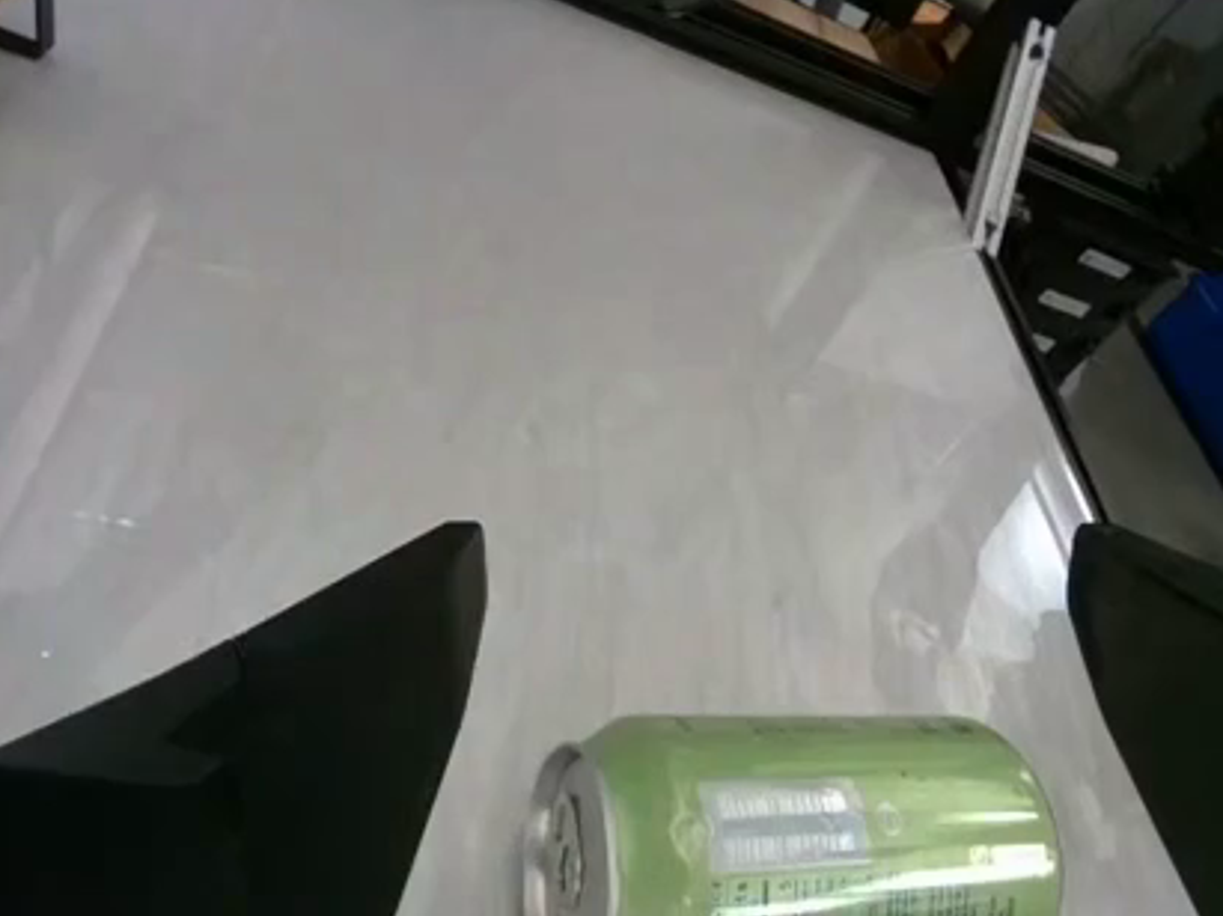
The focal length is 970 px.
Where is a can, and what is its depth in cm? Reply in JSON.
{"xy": [706, 816], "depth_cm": 19.2}
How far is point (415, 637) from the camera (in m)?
0.09
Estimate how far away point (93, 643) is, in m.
0.23
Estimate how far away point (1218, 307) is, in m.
2.52
